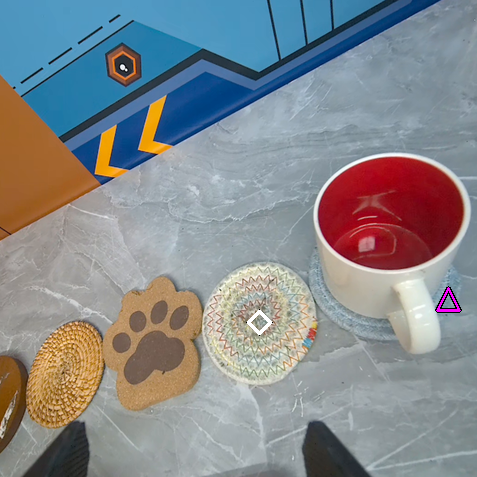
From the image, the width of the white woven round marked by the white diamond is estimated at 10.6 cm.
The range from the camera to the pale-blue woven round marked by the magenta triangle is 22.6 cm.
